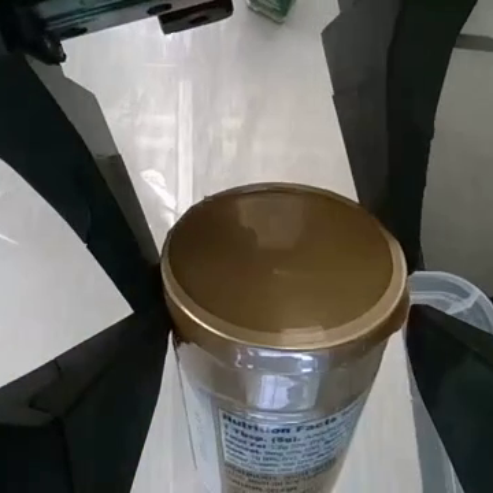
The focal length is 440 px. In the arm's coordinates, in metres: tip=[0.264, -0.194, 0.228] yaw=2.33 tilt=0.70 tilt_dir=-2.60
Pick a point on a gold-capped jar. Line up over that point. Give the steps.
Gold-capped jar: at (282, 293)
Spot straight below the gripper: (291, 327)
Offset right in the image ≈ -0.004 m
Offset up in the image ≈ 0.006 m
Image right, in the arm's axes = (cos(yaw), sin(yaw)) = (cos(2.33), sin(2.33)) = (-0.688, 0.725)
Image up, in the arm's axes = (-sin(yaw), cos(yaw)) = (-0.725, -0.688)
Move = offset right * image right + offset up * image up = -0.004 * (-0.688, 0.725) + 0.006 * (-0.725, -0.688) = (-0.002, -0.007) m
New position = tip + move = (0.264, -0.194) + (-0.002, -0.007) = (0.262, -0.201) m
Distance to move = sqrt((-0.002)^2 + (-0.007)^2) = 0.007 m
Lined up before the move (within 0.02 m)? 0.007 < 0.02, so yes
